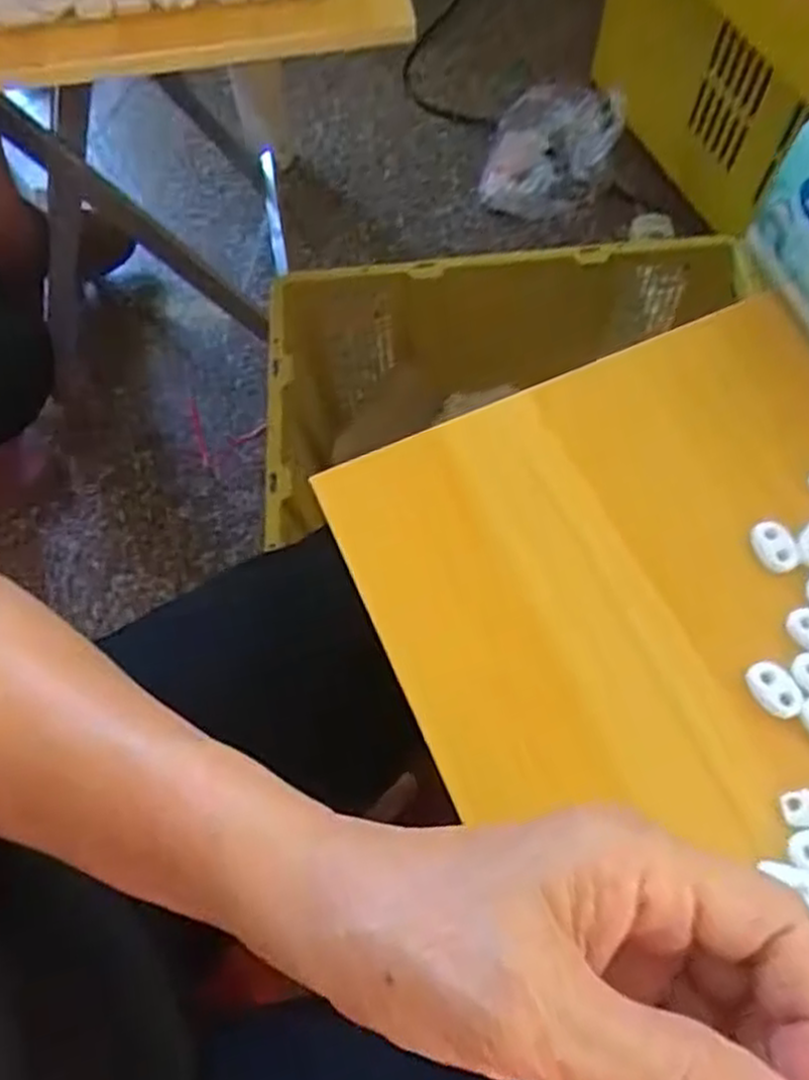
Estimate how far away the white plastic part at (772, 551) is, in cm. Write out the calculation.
Endpoints: (762, 521), (787, 573)
Actual size ≈ 2.4 cm
Apparent size = √((787 - 762)² + (573 - 521)²) = 58 px
Focal length ≈ 760 px
Depth = focal length · actual size / apparent size = 760 · 2.4 / 58 = 31.4 cm
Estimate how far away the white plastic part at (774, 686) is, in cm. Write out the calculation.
Endpoints: (753, 664), (795, 717)
Actual size ≈ 2.7 cm
Apparent size = √((795 - 753)² + (717 - 664)²) = 68 px
Depth = focal length · actual size / apparent size = 760 · 2.7 / 68 = 30.2 cm
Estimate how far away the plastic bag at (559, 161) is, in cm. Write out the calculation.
Endpoints: (488, 152), (614, 152)
Actual size ≈ 17.7 cm
Apparent size = 614 - 488 = 126 px
Depth = focal length · actual size / apparent size = 760 · 17.7 / 126 = 106.8 cm
